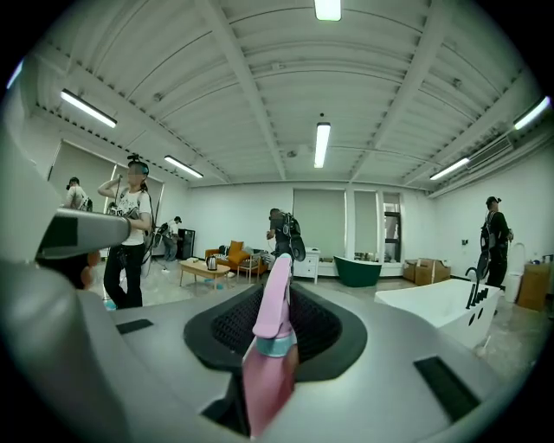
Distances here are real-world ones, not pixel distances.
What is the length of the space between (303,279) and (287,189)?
2.540 metres

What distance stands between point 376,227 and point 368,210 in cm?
56.7

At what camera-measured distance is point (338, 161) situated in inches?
109.62

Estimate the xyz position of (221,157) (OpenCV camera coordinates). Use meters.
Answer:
(-1.374, -1.560, 2.879)

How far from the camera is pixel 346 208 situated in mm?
3495

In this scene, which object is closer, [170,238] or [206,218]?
[170,238]

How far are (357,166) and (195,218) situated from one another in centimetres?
527.1

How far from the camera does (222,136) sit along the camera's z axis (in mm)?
2158

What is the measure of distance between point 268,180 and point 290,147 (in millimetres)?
1636

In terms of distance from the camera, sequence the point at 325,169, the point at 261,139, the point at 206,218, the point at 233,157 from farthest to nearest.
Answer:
the point at 206,218, the point at 325,169, the point at 233,157, the point at 261,139

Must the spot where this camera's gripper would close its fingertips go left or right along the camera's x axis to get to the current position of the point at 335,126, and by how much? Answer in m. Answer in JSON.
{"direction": "right", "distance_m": 0.966}

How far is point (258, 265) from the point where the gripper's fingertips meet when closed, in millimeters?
2929

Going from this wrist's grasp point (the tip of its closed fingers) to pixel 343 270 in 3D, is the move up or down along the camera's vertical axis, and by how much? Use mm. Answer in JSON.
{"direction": "down", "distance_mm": 1124}

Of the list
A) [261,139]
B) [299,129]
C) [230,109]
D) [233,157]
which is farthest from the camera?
[233,157]

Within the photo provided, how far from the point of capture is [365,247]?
10.938 feet

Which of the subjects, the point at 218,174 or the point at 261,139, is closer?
the point at 261,139

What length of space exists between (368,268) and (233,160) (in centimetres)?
416.6

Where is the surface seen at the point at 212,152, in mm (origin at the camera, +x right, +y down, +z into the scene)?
(-1517, -1593, 2683)

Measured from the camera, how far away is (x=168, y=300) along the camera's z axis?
1400mm

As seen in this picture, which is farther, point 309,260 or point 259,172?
point 259,172

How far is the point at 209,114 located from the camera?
1.614 metres

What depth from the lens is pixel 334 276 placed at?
125.63 inches

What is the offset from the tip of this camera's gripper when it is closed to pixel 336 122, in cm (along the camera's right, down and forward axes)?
(94.5, -161.6, 158.0)

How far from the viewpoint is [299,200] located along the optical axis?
3.821m

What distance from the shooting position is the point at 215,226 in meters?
4.111

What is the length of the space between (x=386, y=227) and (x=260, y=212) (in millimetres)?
3910

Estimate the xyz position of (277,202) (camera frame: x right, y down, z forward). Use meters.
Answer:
(0.005, -0.553, 3.864)
